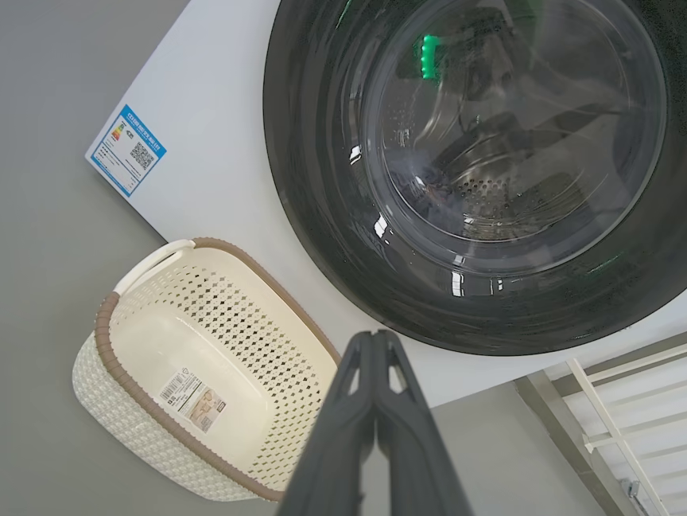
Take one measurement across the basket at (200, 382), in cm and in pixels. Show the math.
Actual span ~ 24.4 cm
Edges: (157, 469), (258, 266)
Span in the image = sqrt((258 - 157)**2 + (469 - 266)**2) = 227 px
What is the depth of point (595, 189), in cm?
39.8
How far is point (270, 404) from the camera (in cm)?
56.8
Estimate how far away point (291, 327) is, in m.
0.534
